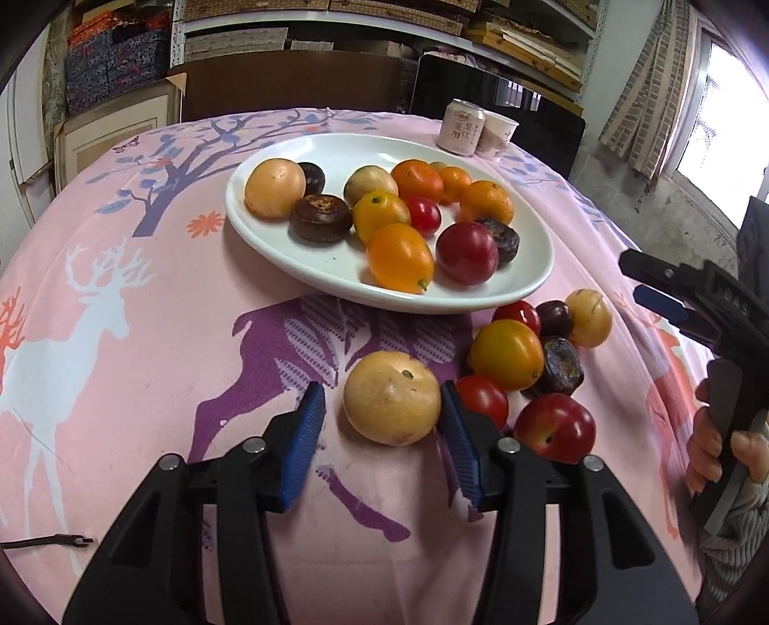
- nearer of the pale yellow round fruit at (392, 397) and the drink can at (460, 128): pale yellow round fruit
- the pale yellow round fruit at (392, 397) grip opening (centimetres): 3.8
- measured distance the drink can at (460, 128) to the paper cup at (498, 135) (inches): 3.0
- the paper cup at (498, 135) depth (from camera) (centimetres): 40.0
